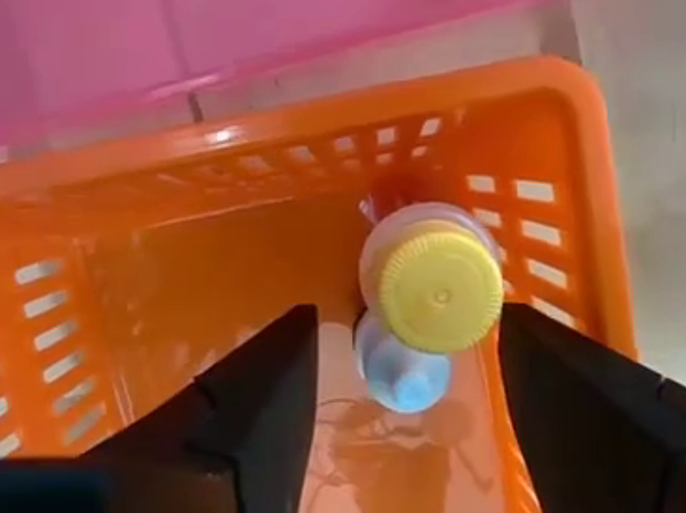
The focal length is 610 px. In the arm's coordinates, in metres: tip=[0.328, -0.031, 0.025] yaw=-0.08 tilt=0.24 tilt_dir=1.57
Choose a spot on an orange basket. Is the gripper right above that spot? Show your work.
Orange basket: at (49, 313)
Going straight down, the gripper lands at: (422, 335)
Gap right in the image ≈ -0.078 m
Gap up in the image ≈ -0.001 m
Image right, in the arm's axes = (cos(yaw), sin(yaw)) = (cos(-0.08), sin(-0.08)) = (0.997, -0.080)
Image up, in the arm's axes = (-sin(yaw), cos(yaw)) = (0.080, 0.997)
Move = gap right × image right + gap up × image up = -0.078 × (0.997, -0.080) + (-0.001) × (0.080, 0.997) = (-0.078, 0.005) m
Goal = tip + move = (0.328, -0.031) + (-0.078, 0.005) = (0.250, -0.026) m
Distance to move = √((-0.078)² + 0.005²) = 0.078 m
Lined up (within 0.02 m)? 0.078 ≥ 0.02, so no
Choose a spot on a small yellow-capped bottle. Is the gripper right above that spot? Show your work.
Small yellow-capped bottle: at (433, 287)
Going straight down, the gripper lands at: (422, 335)
Gap right in the image ≈ -0.001 m
Gap up in the image ≈ 0.016 m
Image right, in the arm's axes = (cos(yaw), sin(yaw)) = (cos(-0.08), sin(-0.08)) = (0.997, -0.080)
Image up, in the arm's axes = (-sin(yaw), cos(yaw)) = (0.080, 0.997)
Move = gap right × image right + gap up × image up = -0.001 × (0.997, -0.080) + 0.016 × (0.080, 0.997) = (0.000, 0.016) m
Goal = tip + move = (0.328, -0.031) + (0.000, 0.016) = (0.328, -0.015) m
Distance to move = √(0.000² + 0.016²) = 0.016 m
Lined up (within 0.02 m)? 0.016 < 0.02, so yes
